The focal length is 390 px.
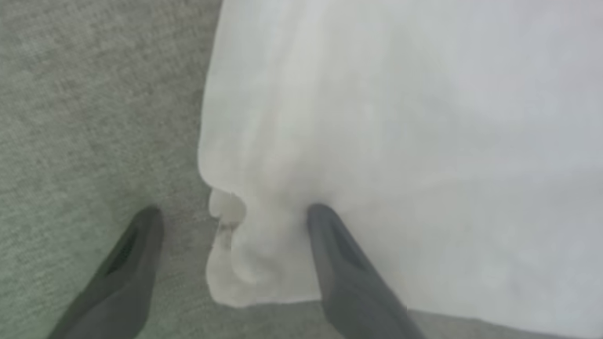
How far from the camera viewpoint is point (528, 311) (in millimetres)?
125

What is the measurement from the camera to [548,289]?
0.411ft

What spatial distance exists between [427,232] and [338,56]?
0.06 metres

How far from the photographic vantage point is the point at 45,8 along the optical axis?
0.07 metres

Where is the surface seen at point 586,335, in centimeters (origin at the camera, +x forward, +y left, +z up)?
(13.5, -9.7, -5.7)

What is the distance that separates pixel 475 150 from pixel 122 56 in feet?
0.31

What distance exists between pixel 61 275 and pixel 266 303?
5.0 centimetres

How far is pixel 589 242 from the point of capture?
0.13 metres

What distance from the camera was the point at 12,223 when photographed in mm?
76

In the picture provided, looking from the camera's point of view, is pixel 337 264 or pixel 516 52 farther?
pixel 516 52

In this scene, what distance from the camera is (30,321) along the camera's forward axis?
0.264 feet

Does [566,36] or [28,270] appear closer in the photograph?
[28,270]

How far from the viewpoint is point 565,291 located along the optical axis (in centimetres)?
12.8

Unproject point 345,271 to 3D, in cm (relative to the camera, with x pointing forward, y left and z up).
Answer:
(8.2, -0.9, -2.2)

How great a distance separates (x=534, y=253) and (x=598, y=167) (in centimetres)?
3.3

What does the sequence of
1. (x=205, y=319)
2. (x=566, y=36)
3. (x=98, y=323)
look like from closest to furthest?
1. (x=98, y=323)
2. (x=205, y=319)
3. (x=566, y=36)

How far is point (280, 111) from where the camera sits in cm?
9.1

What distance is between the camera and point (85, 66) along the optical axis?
77 mm

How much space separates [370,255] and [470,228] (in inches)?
1.18

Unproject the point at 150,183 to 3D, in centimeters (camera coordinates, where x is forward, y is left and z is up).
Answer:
(8.4, 3.4, -0.3)

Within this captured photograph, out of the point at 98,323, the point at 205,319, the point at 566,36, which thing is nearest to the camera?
the point at 98,323

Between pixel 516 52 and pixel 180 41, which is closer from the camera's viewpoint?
pixel 180 41
